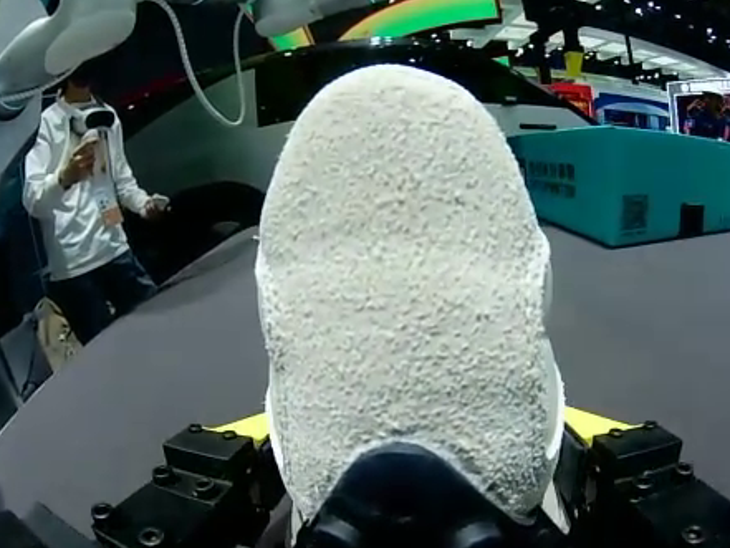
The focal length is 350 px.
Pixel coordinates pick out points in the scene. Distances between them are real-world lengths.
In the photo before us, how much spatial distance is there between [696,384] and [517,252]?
0.152 metres

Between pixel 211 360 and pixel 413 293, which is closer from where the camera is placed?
pixel 413 293

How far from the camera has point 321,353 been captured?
0.217ft

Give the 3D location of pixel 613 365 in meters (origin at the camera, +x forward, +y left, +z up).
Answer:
(0.148, -0.130, -0.049)

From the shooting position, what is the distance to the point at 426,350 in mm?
61

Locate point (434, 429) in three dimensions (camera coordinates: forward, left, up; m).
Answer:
(0.058, -0.012, -0.028)

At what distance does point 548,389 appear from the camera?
0.062m

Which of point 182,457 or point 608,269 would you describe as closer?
point 182,457

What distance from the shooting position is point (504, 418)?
0.192 ft

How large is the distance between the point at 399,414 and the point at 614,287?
0.862ft

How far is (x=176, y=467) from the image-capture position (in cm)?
6.7

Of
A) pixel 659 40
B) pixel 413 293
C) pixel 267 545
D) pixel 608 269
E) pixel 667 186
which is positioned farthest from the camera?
pixel 659 40

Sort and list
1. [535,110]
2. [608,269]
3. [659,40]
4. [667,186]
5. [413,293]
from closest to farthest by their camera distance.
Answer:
[413,293] → [608,269] → [667,186] → [535,110] → [659,40]

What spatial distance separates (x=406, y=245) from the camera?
0.064 metres

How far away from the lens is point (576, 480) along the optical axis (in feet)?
0.218

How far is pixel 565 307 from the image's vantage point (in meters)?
0.222

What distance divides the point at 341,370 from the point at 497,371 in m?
0.029

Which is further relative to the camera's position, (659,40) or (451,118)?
(659,40)

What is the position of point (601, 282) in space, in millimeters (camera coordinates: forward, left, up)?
(246, -197, -6)

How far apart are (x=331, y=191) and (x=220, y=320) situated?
287 mm

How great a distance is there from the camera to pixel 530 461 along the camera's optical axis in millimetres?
58

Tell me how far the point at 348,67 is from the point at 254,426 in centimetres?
272.3
